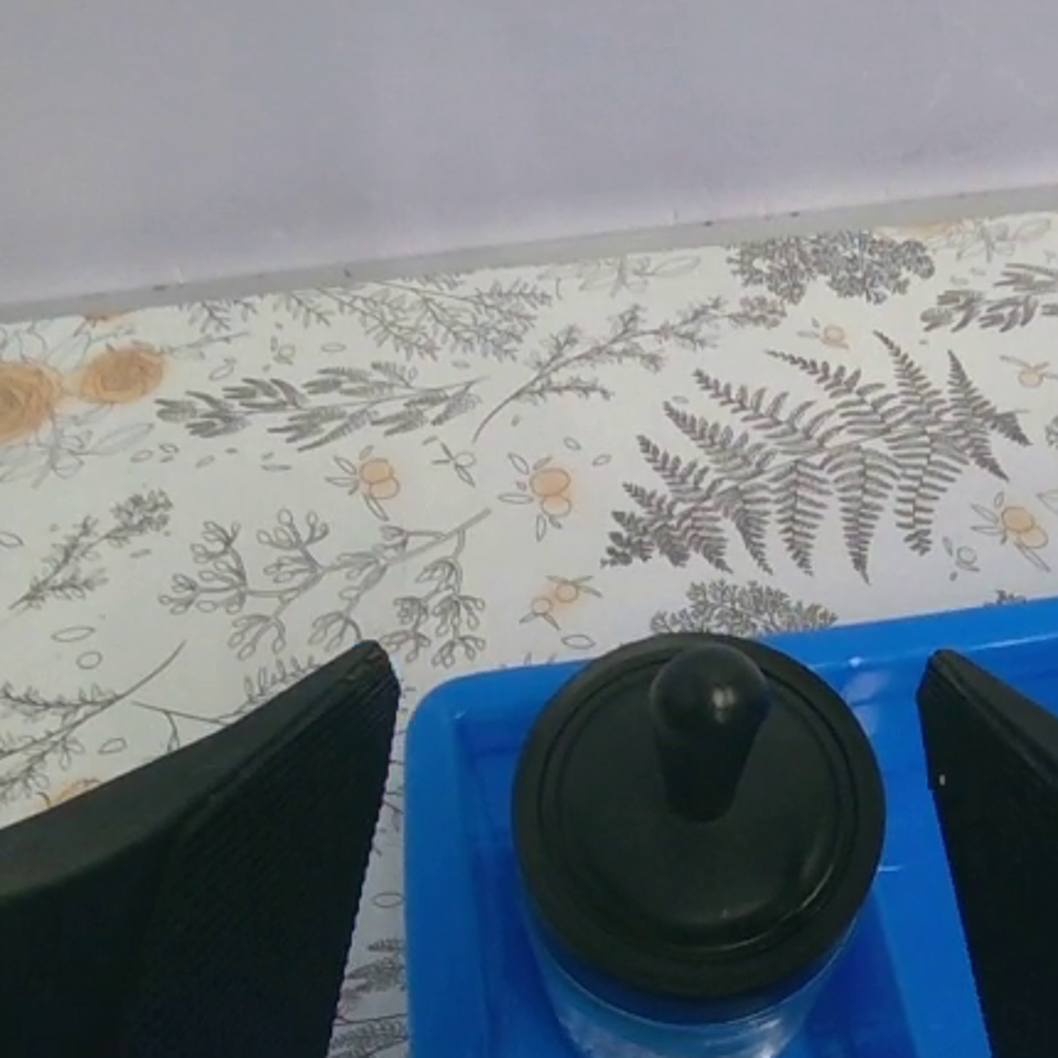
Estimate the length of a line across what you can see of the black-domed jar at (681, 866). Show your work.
Real span ~ 5.8 cm
Edges: (520, 866), (877, 866)
Span in the image = 877 - 520 = 357 px
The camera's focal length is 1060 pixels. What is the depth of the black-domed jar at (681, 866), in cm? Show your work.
Distance = focal length * real span / span in the image = 1060 * 5.8 / 357 = 17.2 cm
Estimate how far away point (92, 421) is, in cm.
36.0
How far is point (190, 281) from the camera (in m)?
0.407
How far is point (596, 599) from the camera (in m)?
0.327
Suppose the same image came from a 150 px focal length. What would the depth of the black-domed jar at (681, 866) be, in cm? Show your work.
Distance = focal length * real span / span in the image = 150 * 5.8 / 357 = 2.4 cm
